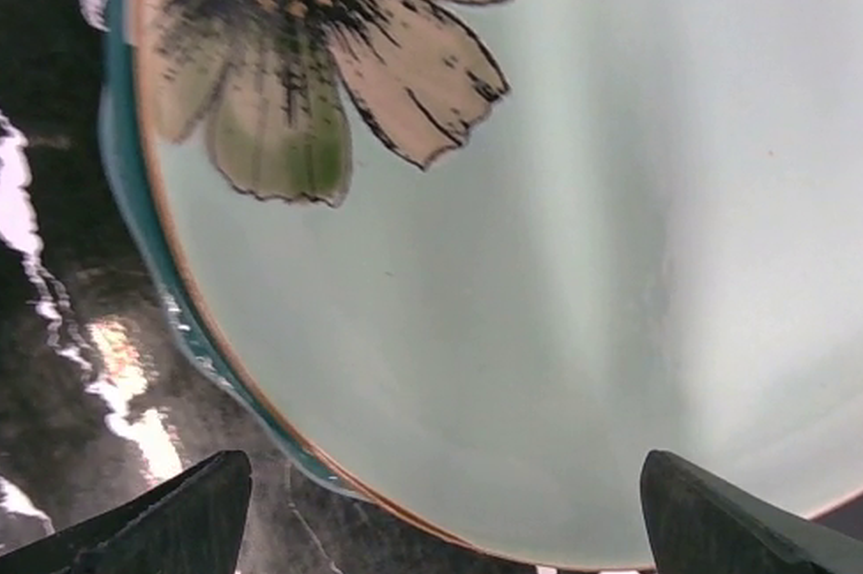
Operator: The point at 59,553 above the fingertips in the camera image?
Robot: No.
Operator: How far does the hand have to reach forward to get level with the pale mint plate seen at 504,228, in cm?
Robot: Roughly 4.7 cm ahead of the tips.
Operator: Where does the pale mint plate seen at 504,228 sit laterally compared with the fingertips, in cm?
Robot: 1.4 cm right or so.
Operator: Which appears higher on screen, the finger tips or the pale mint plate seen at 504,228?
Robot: In the picture, the pale mint plate seen at 504,228 appears higher than the finger tips.
